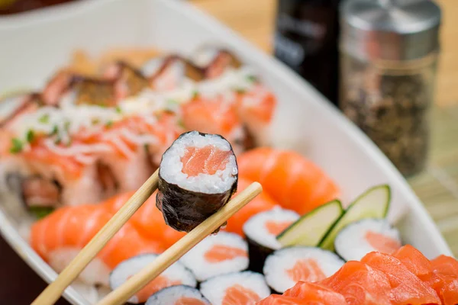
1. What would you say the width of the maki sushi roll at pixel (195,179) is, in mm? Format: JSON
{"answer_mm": 25}
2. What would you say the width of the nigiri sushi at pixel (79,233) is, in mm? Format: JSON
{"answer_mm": 31}
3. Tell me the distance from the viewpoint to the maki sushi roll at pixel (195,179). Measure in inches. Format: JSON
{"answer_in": 10.4}
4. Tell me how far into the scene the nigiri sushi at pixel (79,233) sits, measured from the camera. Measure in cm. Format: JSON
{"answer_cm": 34.4}
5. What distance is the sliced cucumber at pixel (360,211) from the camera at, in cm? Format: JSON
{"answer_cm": 32.8}
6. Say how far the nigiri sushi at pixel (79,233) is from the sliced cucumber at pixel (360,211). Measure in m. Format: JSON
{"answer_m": 0.116}
